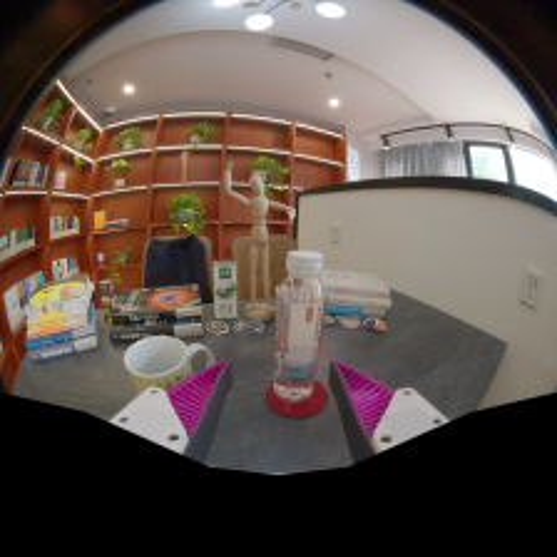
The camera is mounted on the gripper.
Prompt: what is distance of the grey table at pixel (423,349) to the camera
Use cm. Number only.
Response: 35.9

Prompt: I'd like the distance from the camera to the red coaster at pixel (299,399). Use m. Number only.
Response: 0.243

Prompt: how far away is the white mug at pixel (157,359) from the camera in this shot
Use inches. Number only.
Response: 9.0

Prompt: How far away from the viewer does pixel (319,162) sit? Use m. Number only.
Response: 2.636

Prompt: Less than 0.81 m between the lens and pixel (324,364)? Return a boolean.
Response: true

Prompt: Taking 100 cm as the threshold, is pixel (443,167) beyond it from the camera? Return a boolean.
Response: true

